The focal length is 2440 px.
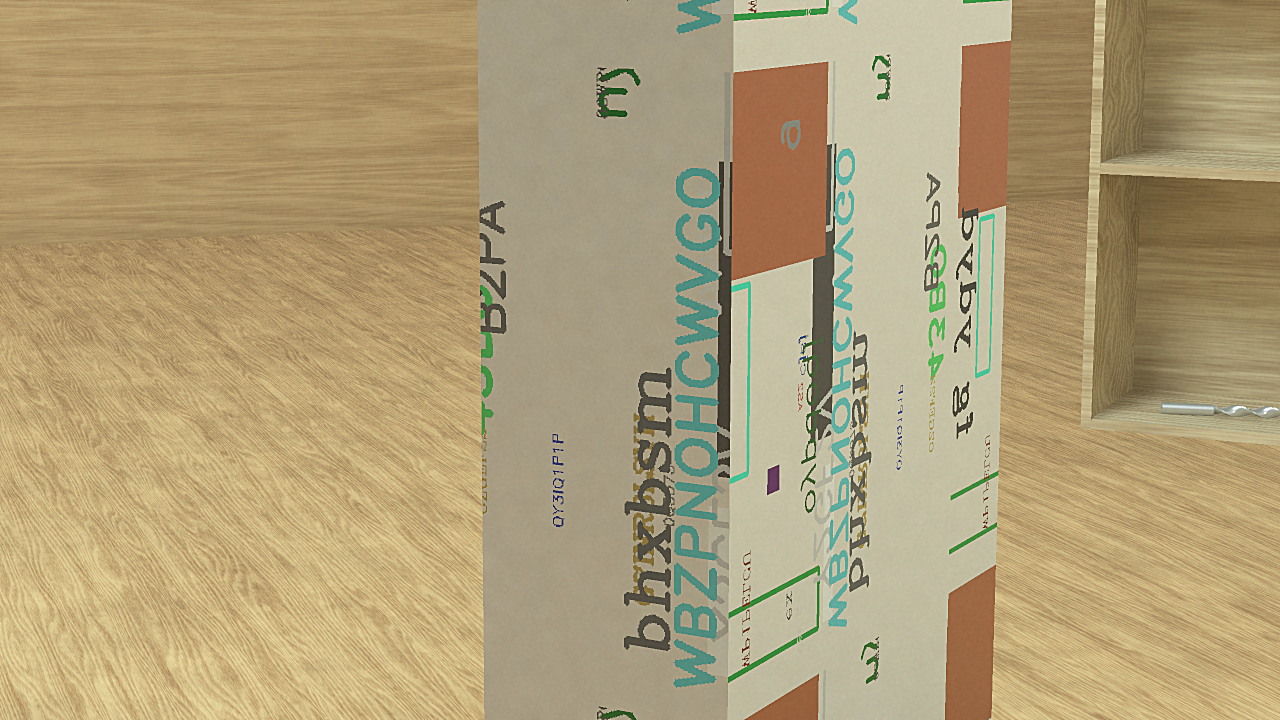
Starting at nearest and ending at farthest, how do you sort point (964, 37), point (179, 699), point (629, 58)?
point (629, 58) < point (964, 37) < point (179, 699)

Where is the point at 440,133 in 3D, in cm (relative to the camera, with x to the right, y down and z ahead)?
(-30.8, -34.9, 376.8)

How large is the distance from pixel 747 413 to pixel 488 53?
0.060 m

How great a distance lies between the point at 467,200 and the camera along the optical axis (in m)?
3.801

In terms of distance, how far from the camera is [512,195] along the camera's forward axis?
332mm

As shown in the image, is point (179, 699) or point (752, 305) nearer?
point (752, 305)

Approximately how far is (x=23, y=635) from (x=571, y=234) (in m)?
1.372

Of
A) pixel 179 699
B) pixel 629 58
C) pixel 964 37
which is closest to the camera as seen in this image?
pixel 629 58

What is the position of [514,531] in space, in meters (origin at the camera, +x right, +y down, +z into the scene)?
(-0.017, 0.024, 0.340)

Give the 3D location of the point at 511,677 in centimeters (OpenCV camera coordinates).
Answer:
(-1.8, 4.5, 34.4)

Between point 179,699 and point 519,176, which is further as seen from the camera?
point 179,699

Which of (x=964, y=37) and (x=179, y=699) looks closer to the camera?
(x=964, y=37)

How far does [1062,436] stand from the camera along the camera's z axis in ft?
7.410

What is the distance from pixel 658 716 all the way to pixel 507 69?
9.0 cm

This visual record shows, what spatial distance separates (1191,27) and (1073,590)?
0.818 m

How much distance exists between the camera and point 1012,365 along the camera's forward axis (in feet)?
8.591

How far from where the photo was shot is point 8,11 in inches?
138.26

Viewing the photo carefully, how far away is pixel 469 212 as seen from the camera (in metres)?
3.806

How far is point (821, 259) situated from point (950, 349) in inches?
2.07

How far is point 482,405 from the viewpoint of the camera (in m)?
0.340

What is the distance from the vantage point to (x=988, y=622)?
16.22 inches

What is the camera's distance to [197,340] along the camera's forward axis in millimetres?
2764
